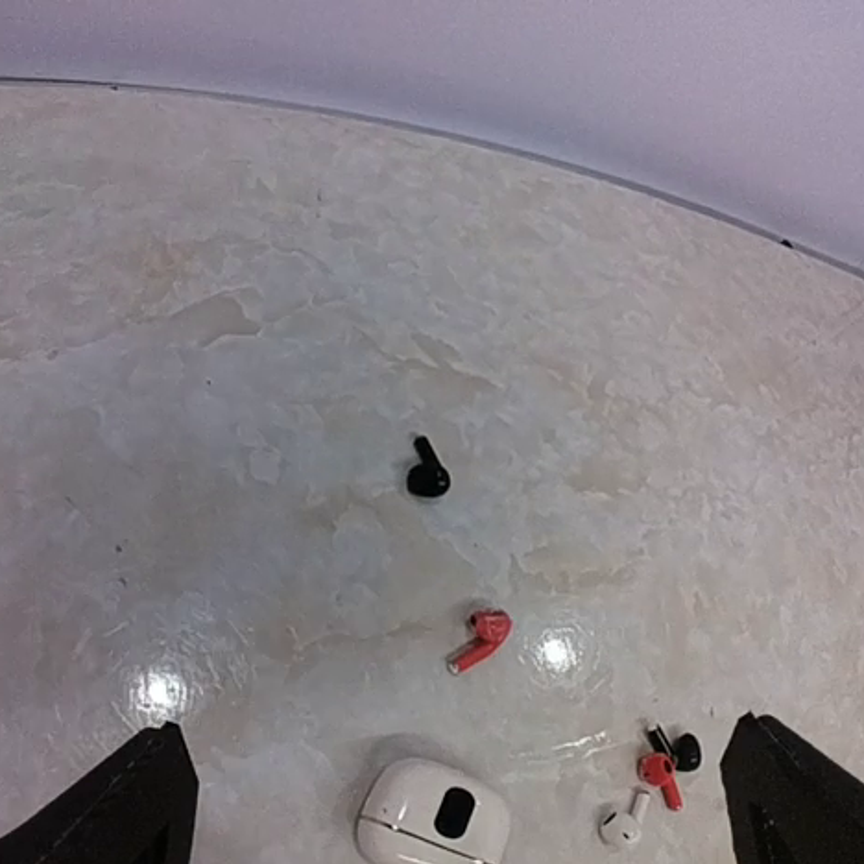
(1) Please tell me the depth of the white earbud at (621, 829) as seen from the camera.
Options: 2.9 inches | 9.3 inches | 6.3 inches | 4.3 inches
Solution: 9.3 inches
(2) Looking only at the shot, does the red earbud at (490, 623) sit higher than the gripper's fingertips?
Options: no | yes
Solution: yes
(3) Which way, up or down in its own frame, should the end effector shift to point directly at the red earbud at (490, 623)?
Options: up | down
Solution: down
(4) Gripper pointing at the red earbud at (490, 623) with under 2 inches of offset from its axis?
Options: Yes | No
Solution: No
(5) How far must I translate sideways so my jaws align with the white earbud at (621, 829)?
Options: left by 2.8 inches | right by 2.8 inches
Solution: right by 2.8 inches
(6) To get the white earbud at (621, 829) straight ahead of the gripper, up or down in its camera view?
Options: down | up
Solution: down
